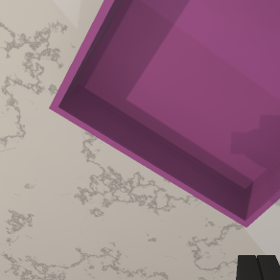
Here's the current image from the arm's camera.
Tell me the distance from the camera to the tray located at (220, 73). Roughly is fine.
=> 0.27 meters
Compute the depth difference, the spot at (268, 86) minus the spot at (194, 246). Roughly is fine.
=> -0.10 meters
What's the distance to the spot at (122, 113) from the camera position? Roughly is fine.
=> 0.30 meters
